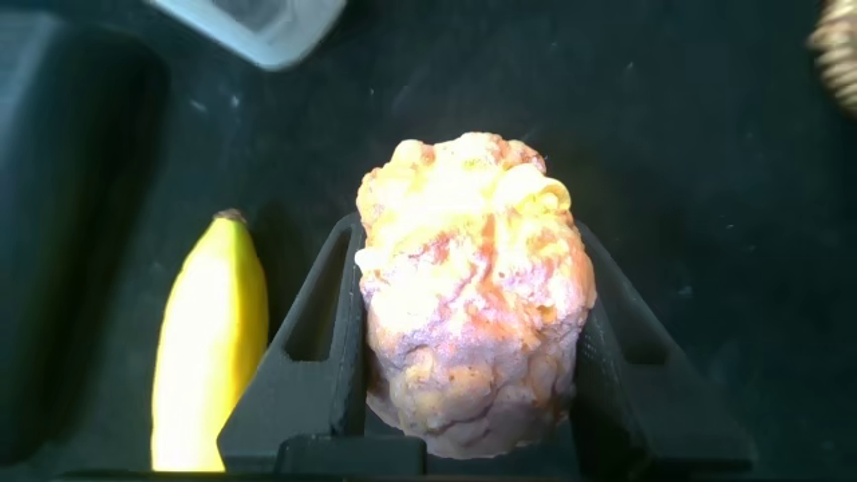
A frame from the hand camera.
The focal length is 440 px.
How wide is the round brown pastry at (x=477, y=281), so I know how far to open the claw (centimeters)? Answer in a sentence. To fit around the round brown pastry at (x=477, y=281), the fingers should spread 5 centimetres.
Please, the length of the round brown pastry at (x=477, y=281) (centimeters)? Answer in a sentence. In the real world, the longest dimension of the round brown pastry at (x=477, y=281) is about 8 centimetres.
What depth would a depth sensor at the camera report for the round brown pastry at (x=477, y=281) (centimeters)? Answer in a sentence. The camera is separated from the round brown pastry at (x=477, y=281) by 9 centimetres.
